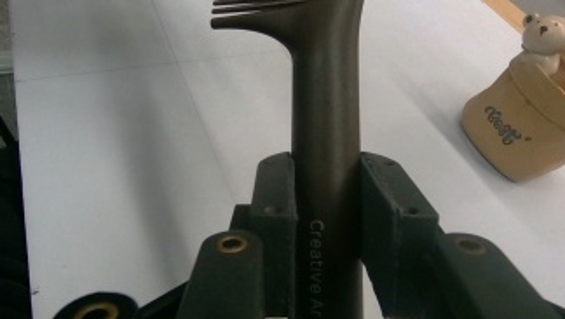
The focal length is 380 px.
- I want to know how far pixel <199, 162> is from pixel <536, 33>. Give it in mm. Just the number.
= 230
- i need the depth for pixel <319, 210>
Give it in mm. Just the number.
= 82
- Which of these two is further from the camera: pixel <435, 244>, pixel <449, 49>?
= pixel <449, 49>
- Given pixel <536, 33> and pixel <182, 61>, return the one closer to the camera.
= pixel <536, 33>
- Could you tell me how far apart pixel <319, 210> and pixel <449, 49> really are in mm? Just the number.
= 365
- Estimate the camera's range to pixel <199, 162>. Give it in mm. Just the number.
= 243
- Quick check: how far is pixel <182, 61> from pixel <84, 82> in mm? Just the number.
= 71
